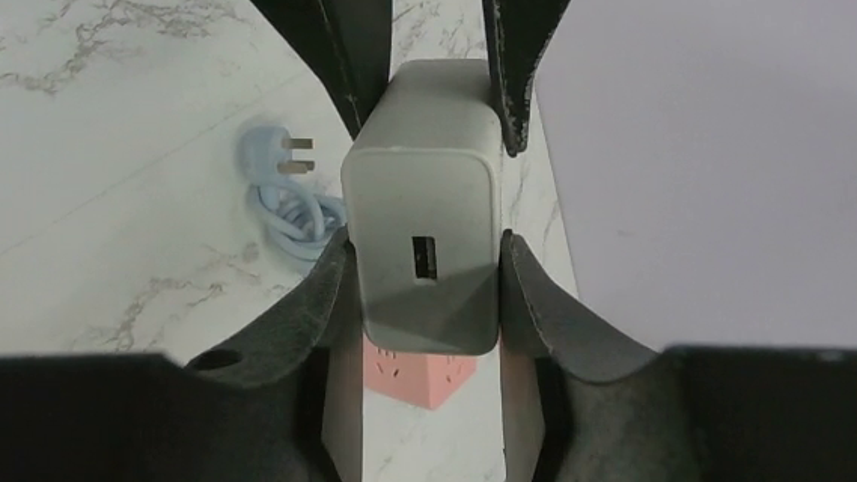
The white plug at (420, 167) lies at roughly 11.6 cm from the camera.
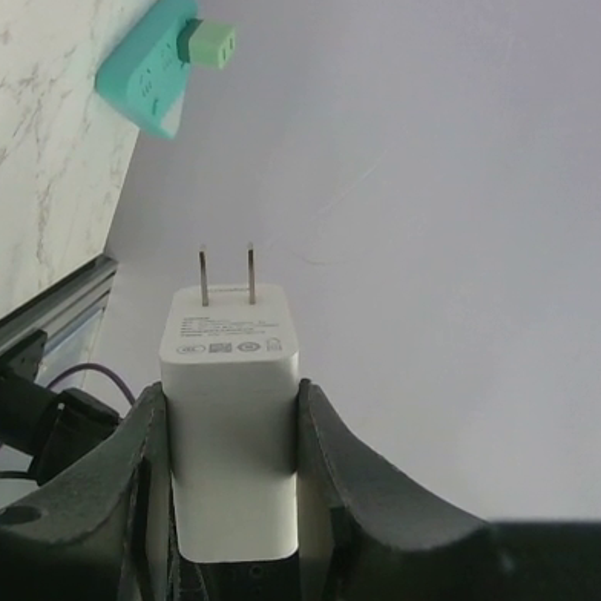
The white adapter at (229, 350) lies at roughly 13.1 cm from the camera.
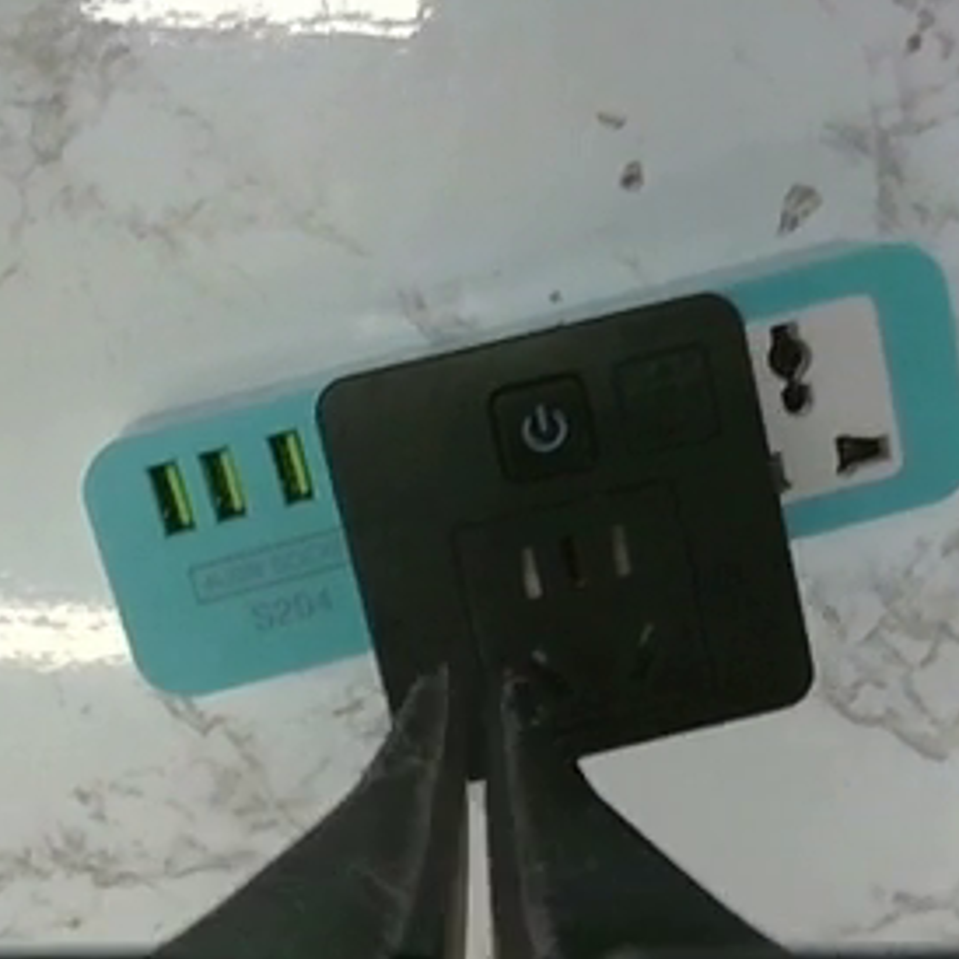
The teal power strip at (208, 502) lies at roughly 24.1 cm from the camera.
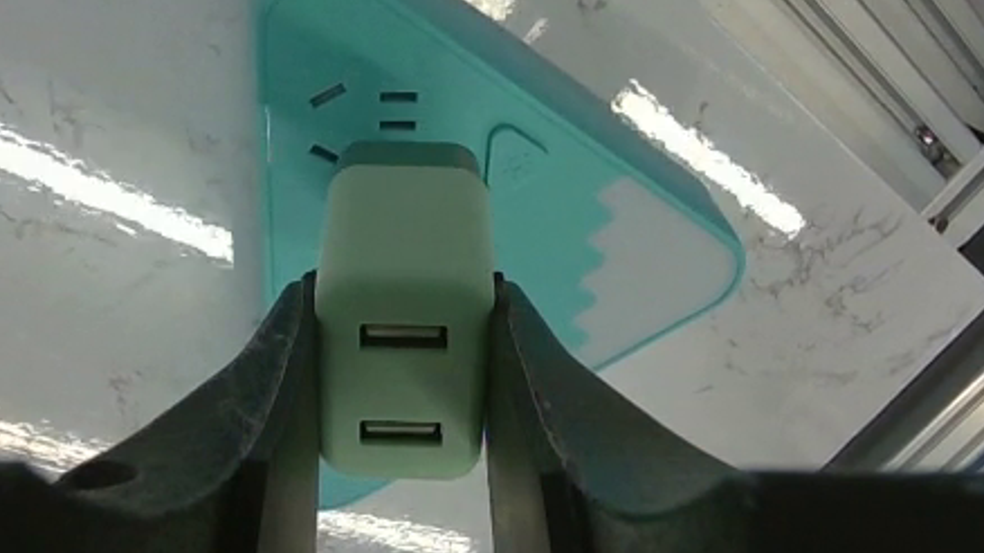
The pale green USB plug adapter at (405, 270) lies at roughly 12.8 cm from the camera.
